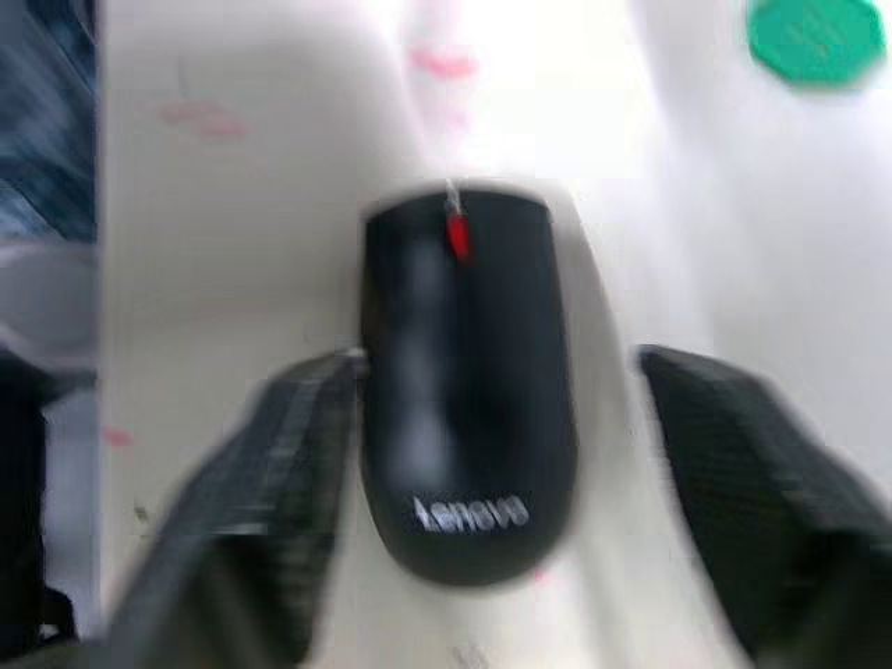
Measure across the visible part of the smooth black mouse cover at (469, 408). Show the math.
Actual size ~ 10.6 cm
Edge pixels: (469, 188), (469, 586)
Size in pixels = 586 - 188 = 398 px
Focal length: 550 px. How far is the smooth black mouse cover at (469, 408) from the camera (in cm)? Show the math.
Depth = focal length * actual size / size in pixels = 550 * 10.6 / 398 = 14.6 cm
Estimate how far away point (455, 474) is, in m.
0.133
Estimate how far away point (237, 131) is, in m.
0.204
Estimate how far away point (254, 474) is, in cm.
6.2
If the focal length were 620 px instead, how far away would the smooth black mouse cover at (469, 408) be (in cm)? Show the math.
Depth = focal length * actual size / size in pixels = 620 * 10.6 / 398 = 16.5 cm
